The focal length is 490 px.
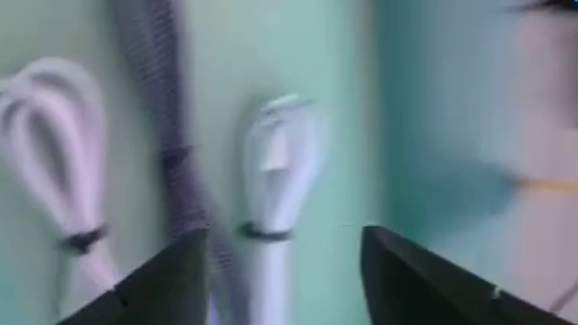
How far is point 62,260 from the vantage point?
0.17m

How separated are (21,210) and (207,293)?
92 millimetres

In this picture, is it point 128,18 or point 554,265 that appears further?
point 554,265

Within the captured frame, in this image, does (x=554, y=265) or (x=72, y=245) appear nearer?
(x=72, y=245)

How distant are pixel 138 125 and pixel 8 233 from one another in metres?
0.06

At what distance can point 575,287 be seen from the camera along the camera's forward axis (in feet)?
8.17

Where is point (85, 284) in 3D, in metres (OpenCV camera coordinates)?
(-0.072, 0.043, 0.167)

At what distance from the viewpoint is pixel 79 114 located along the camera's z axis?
154mm

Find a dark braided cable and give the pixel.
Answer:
[166, 146]

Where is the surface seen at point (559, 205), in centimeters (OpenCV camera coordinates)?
(113.7, 18.4, 221.7)

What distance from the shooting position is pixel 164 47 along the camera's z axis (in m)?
0.17

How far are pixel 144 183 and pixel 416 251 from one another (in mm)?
117

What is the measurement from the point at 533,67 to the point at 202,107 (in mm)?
1853

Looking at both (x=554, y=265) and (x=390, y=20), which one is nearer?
(x=390, y=20)

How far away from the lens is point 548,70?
1.86 metres

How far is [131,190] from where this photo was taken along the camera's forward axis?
0.18 m

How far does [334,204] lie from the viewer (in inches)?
9.94

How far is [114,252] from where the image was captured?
0.579ft
